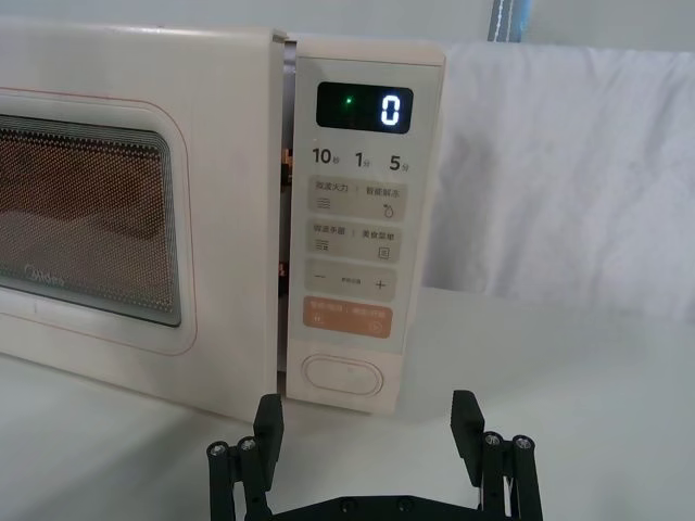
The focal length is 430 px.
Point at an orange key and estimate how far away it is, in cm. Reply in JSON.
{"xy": [348, 317], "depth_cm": 27.7}
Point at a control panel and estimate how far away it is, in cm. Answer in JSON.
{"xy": [365, 164], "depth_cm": 24.1}
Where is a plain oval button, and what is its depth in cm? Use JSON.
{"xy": [344, 377], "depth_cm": 29.5}
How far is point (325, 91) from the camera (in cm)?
23.0
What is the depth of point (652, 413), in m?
0.352
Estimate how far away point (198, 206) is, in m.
0.247
